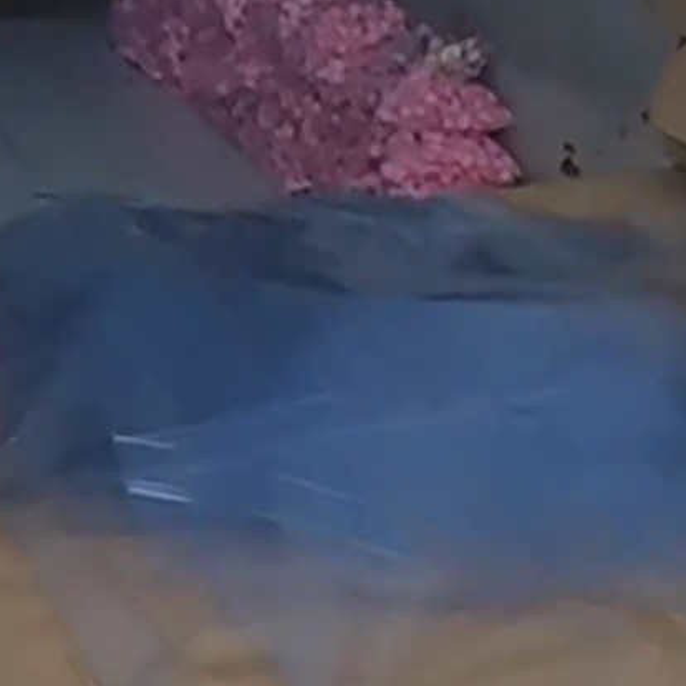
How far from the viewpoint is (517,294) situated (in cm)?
73.5

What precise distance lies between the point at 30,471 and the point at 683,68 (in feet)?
2.155

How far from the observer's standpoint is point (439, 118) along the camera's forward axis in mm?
2805

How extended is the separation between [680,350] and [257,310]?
0.734 ft

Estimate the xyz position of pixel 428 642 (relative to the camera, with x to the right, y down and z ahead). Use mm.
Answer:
(33, 115, 502)

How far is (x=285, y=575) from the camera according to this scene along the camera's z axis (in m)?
0.517

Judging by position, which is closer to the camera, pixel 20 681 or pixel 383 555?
pixel 20 681

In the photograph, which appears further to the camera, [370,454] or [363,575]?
[370,454]

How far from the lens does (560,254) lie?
80.4cm

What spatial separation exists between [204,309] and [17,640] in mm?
215

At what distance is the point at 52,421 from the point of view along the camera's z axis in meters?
0.597

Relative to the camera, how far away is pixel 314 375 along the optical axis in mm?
618

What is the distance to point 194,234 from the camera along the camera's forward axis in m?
0.735

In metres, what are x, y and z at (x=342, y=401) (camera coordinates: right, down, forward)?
(0.000, 0.027, 0.606)

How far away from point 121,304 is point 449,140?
88.97 inches

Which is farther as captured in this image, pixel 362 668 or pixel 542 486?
pixel 542 486

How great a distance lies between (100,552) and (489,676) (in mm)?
158

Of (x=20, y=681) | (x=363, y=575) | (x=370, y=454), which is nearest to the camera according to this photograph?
(x=20, y=681)

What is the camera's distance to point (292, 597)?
51.0 cm

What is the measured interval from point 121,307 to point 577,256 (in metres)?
0.296

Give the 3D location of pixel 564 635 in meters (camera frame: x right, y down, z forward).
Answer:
(0.087, 0.115, 0.509)

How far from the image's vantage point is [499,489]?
576 millimetres

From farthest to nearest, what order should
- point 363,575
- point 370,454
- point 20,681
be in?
point 370,454 > point 363,575 > point 20,681
